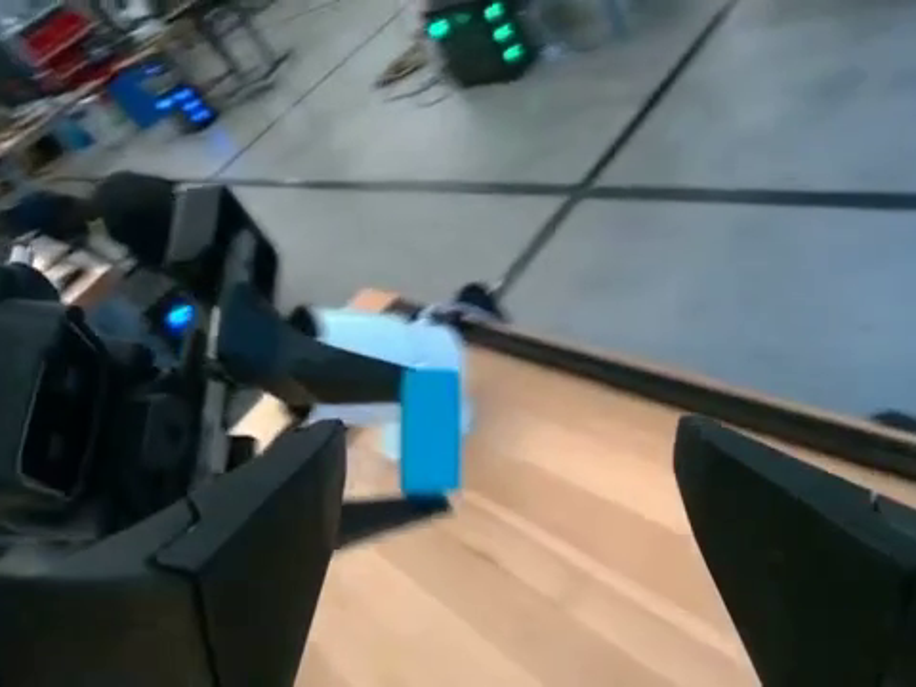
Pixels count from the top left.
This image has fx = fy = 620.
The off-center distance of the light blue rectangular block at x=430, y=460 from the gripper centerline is 1.9 cm left.
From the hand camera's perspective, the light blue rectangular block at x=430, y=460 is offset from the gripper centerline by 3.6 cm down.
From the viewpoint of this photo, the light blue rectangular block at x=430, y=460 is 17.2 cm away.
